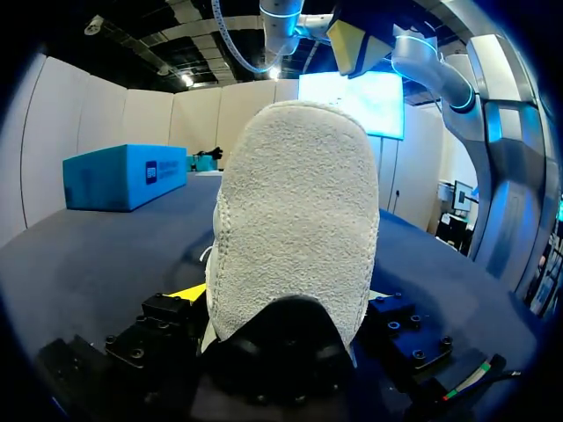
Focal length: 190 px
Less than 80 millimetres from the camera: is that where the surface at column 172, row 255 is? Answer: no
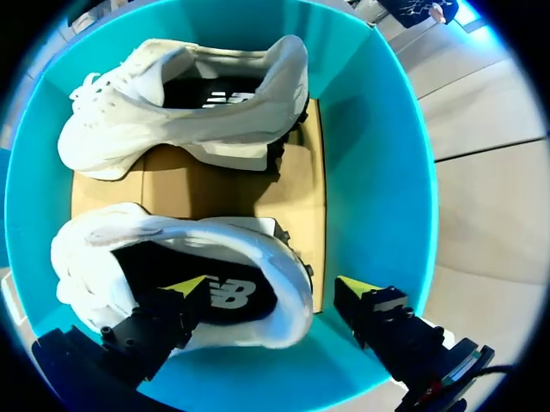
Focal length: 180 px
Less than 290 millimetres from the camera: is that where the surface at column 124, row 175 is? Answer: yes
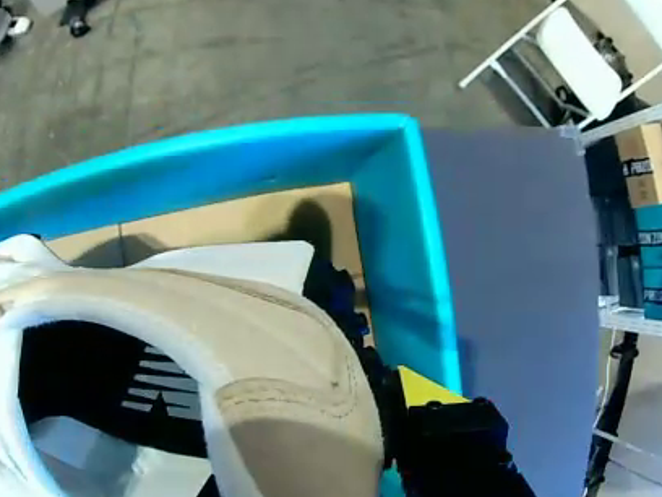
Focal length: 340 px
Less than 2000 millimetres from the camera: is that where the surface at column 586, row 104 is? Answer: yes
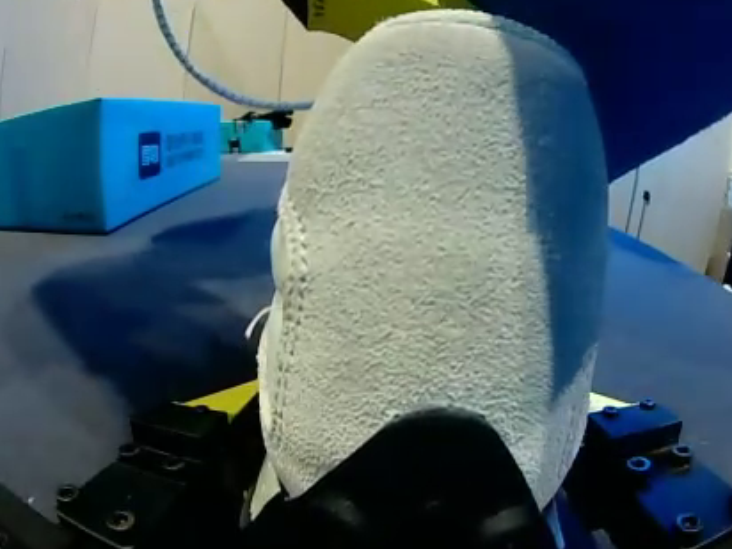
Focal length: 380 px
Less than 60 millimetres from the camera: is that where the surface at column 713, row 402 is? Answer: no
